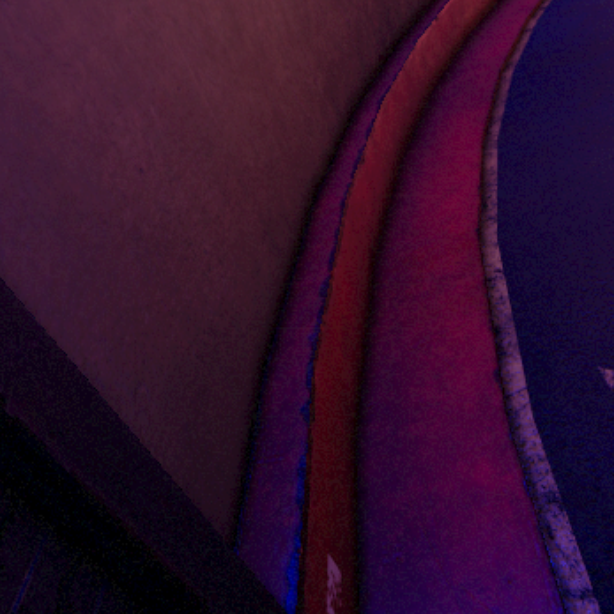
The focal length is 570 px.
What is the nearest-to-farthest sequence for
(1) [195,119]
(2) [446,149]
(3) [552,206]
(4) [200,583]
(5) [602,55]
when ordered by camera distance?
1. (4) [200,583]
2. (1) [195,119]
3. (3) [552,206]
4. (2) [446,149]
5. (5) [602,55]

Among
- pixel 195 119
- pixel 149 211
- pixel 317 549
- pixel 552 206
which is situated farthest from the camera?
pixel 552 206

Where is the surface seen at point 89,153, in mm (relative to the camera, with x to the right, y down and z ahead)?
(-1548, -1077, 4043)

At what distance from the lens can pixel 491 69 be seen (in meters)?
14.3

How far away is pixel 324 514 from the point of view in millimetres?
4716

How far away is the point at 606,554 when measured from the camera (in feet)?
15.0

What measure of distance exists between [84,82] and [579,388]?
544 centimetres

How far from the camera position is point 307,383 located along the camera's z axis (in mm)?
5527

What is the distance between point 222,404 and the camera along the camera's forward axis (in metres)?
4.81

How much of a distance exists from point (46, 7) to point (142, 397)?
9.29ft

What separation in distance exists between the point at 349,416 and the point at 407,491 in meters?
1.11

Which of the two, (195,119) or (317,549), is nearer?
(317,549)

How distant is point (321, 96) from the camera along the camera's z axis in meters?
10.1

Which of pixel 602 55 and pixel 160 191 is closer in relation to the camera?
pixel 160 191

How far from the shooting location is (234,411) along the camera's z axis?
499 cm

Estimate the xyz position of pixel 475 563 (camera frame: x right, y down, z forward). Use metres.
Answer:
(1.44, 2.21, 4.77)

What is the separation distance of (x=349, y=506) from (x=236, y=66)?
17.8ft

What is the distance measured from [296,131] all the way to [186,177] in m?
3.82

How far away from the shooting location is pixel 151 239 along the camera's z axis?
14.8 ft

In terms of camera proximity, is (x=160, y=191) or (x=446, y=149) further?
(x=446, y=149)

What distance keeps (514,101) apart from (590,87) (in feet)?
4.87

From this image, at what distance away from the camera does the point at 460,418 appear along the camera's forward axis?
20.0 feet

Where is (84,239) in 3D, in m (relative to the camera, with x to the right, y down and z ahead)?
(-1.45, -0.43, 3.67)
